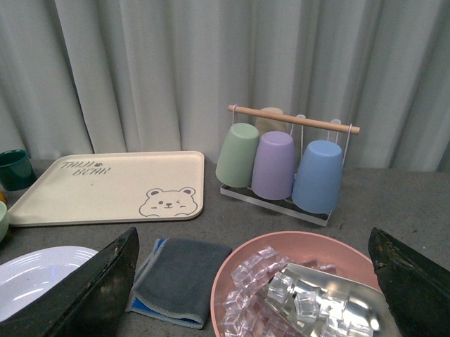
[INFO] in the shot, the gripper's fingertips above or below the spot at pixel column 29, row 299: above
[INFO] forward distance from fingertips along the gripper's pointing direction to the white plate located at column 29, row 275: 19.4 cm
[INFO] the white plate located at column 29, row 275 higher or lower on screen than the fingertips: lower
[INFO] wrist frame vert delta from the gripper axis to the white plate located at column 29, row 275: down: 26.0 cm
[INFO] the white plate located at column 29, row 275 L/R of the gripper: left
